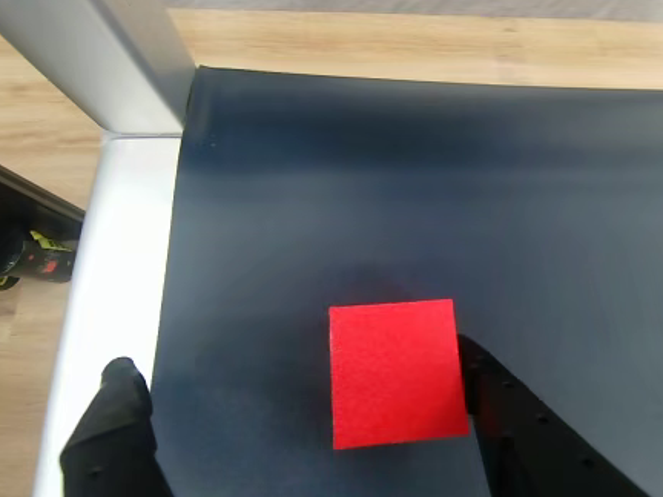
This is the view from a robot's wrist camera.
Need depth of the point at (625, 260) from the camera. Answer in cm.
approximately 16.4 centimeters
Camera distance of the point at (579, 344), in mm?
approximately 158 millimeters
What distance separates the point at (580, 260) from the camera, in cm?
approximately 16.6 centimeters
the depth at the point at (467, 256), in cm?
approximately 16.9 centimeters
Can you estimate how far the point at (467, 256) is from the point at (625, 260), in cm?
approximately 7.7 centimeters
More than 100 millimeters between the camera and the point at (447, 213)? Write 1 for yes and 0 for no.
1
